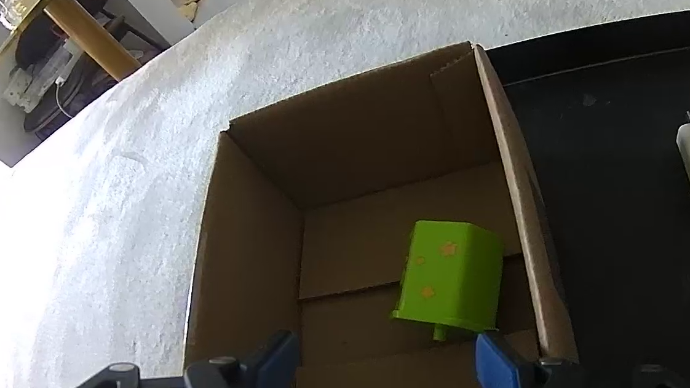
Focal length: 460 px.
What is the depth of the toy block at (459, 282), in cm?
21.8
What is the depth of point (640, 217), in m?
0.228
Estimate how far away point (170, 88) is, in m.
0.583
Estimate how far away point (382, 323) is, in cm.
25.5
